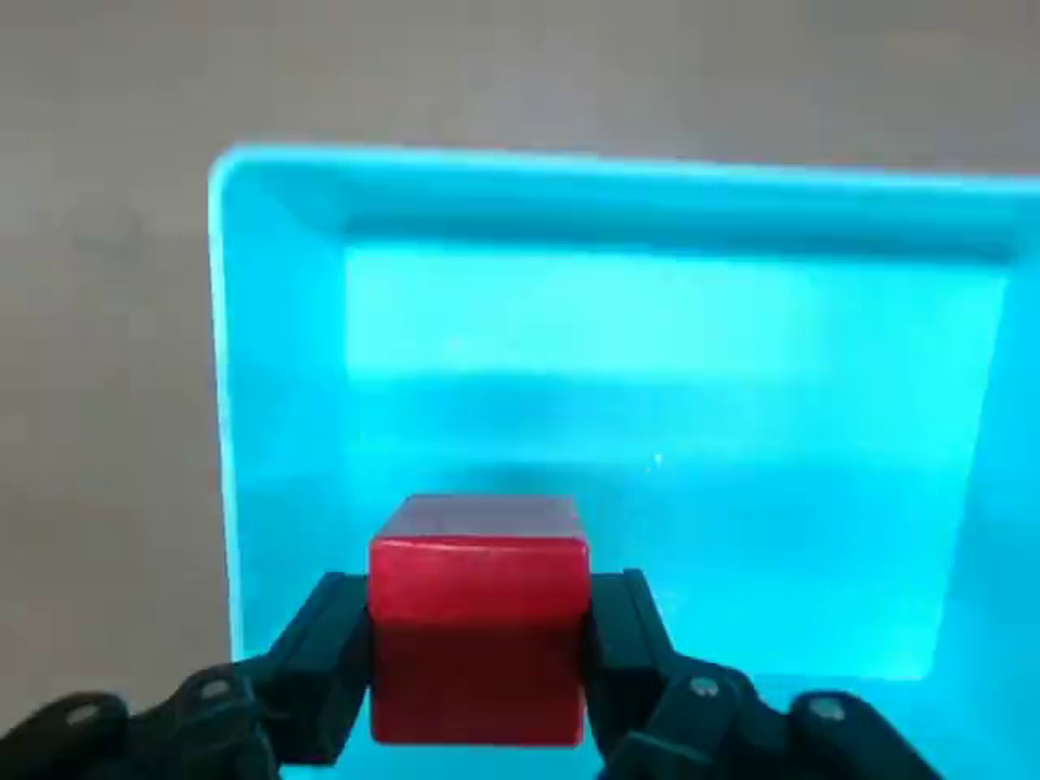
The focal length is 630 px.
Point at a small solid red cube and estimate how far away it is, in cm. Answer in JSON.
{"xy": [478, 616], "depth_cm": 12.3}
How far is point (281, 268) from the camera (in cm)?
22.8
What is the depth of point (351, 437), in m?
0.299
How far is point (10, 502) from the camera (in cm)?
30.7
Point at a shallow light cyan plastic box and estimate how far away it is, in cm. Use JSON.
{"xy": [277, 407], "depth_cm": 23.1}
